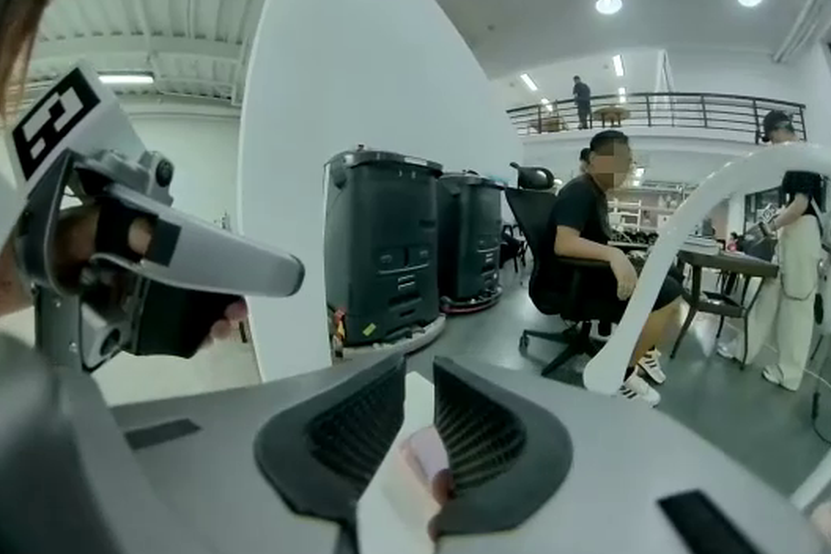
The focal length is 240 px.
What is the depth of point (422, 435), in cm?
26.3
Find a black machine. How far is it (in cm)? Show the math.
Pixel: (381, 195)
Edges: (380, 343), (384, 152)
Span in pixels = sqrt((384 - 380)^2 + (343 - 152)^2) = 191 px
Real span: about 88.8 cm
Depth = focal length * real span / span in pixels = 240 * 88.8 / 191 = 111.6 cm
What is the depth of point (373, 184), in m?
1.018
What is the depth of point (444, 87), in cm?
206.4
